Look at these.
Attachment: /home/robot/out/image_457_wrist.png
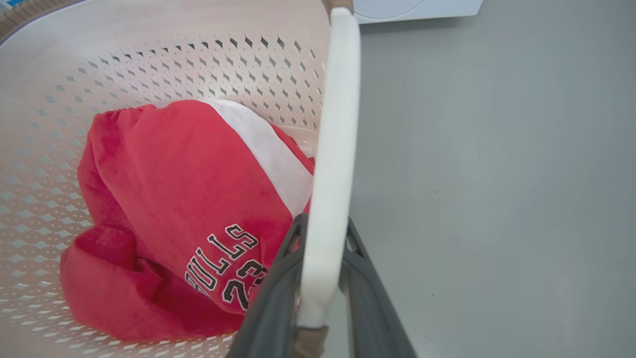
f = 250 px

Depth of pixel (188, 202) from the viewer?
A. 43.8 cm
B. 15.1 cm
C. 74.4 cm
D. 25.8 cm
B

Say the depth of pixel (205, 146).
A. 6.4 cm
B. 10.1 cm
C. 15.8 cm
C

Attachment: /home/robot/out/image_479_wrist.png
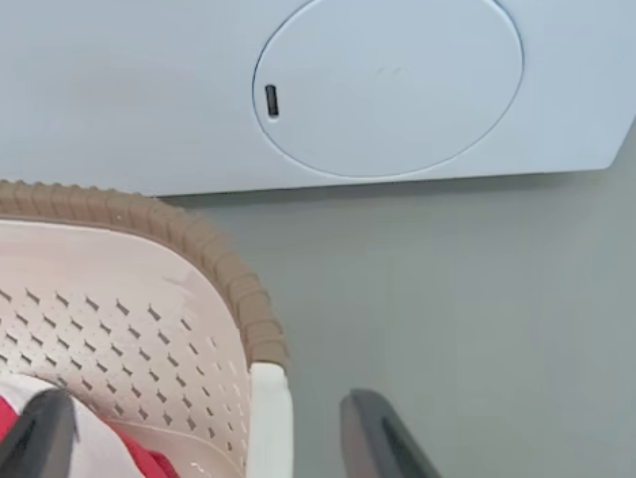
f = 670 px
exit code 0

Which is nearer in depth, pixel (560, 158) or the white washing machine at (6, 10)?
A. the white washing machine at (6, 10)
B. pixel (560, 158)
A

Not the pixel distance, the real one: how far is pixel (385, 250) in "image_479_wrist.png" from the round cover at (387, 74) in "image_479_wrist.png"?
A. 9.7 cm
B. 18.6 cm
A

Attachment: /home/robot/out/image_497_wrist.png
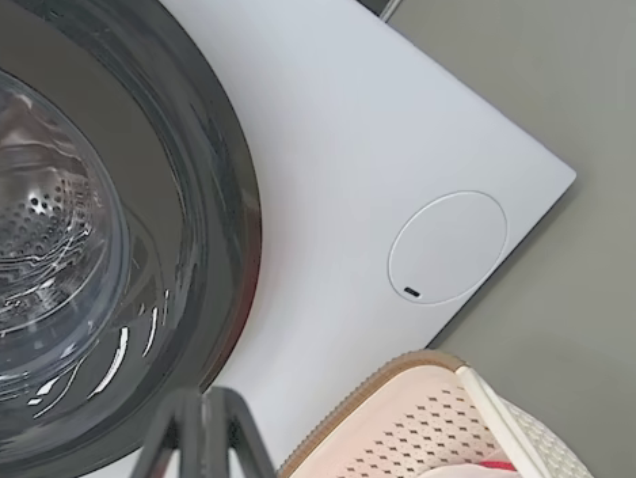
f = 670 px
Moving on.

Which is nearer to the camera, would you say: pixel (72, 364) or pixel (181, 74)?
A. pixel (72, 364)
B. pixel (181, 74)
B

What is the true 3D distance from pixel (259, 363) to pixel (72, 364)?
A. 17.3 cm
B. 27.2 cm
A

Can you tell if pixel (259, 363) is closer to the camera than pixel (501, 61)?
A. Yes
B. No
A

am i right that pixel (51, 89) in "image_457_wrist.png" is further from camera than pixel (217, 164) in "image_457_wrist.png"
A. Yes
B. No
A

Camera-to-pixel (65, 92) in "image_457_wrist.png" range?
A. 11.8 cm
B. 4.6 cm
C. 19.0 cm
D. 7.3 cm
C

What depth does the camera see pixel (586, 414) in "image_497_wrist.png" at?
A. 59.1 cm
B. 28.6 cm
A

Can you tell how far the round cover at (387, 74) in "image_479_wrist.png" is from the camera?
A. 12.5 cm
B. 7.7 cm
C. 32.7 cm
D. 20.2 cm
C

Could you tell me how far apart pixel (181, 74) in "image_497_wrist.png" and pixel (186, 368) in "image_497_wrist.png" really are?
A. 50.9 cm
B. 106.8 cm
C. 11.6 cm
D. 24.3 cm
D

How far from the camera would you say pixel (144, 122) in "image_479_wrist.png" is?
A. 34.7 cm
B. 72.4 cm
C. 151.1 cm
A

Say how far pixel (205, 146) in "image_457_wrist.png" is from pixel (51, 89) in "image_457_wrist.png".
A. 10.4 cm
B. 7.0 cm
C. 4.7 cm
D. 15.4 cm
D

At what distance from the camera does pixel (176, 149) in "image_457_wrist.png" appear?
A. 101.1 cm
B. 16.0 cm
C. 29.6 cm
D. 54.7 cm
B

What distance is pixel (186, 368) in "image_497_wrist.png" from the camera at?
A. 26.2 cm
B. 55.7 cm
B

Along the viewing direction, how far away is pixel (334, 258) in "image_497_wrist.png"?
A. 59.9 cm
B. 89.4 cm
A

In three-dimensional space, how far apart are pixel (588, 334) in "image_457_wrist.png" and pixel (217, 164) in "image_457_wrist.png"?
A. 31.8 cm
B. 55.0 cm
A

